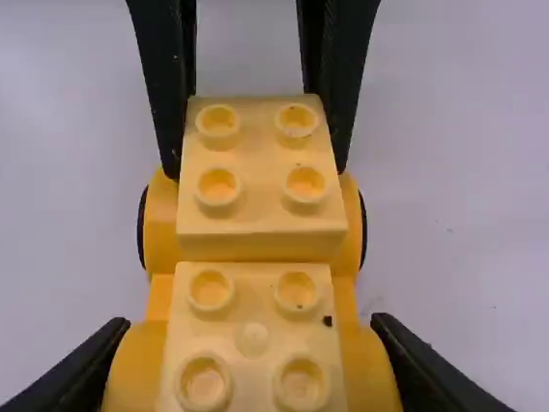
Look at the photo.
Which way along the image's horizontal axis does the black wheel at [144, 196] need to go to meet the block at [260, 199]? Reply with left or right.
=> Right
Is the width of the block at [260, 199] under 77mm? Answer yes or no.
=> Yes
